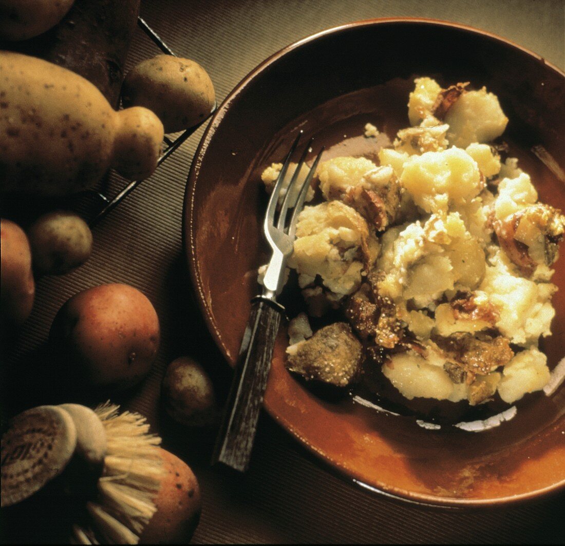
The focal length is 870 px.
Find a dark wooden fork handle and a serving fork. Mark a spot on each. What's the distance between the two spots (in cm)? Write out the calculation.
Dark wooden fork handle: pixel (247, 385), depth: about 46.5 cm
Serving fork: pixel (263, 320), depth: about 48.0 cm
Gap in the image plane: about 3.5 cm
Depth gap = 48.0 - 46.5 = 1.5 cm
Straight-line distance = sqrt(gap in the image plane^2 + depth gap^2) = sqrt(3.5^2 + 1.5^2) = 3.8 cm
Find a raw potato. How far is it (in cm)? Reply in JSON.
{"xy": [106, 337], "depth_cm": 46.0}
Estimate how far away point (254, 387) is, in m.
0.465
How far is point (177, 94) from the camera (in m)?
0.456
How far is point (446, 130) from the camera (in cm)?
52.4
